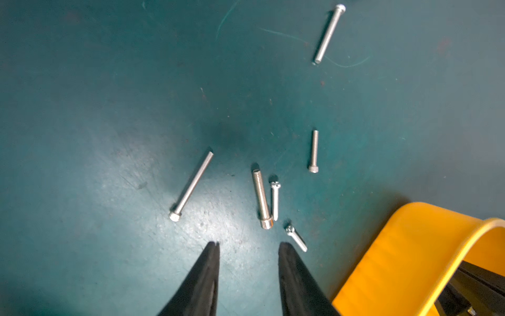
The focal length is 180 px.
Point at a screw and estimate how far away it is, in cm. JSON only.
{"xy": [265, 218], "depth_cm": 15.3}
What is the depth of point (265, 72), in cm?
13.6
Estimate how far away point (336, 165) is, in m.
0.169
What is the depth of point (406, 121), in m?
0.184
